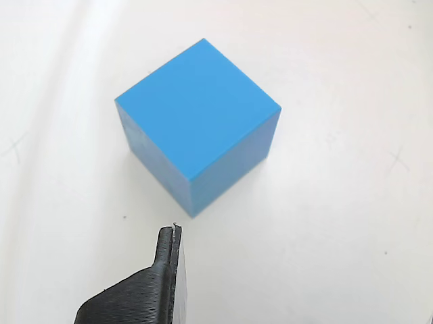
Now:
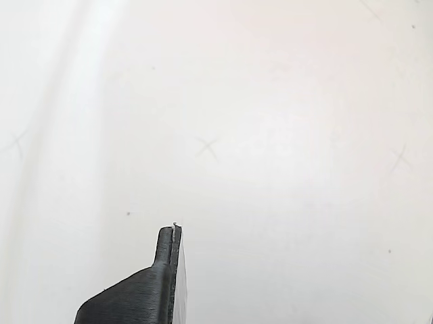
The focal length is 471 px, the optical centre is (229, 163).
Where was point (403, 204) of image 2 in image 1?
[400, 205]
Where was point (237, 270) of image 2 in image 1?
[233, 273]
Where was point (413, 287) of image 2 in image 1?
[410, 289]
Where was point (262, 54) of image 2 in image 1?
[257, 57]
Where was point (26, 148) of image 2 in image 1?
[24, 153]
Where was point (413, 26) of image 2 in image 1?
[410, 27]
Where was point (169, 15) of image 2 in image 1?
[165, 19]
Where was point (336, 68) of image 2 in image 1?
[332, 70]
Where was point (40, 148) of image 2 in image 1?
[37, 153]
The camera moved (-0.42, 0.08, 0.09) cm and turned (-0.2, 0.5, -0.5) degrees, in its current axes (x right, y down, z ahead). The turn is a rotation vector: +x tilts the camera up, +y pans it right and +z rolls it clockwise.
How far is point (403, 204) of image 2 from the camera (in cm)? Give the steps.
Same point in image 1: (400, 205)
Lens distortion: too large to triangulate
Depth ≈ 24.1 cm
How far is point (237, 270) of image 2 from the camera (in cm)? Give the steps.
Same point in image 1: (233, 273)
Lens distortion: small
Corrected for the turn = (233, 273) rotated by (0.2, -0.5, 0.5) degrees = (228, 271)
Shift in x = 228 − 237 = -9 px, too small to triangulate
Depth ≈ 21.9 cm
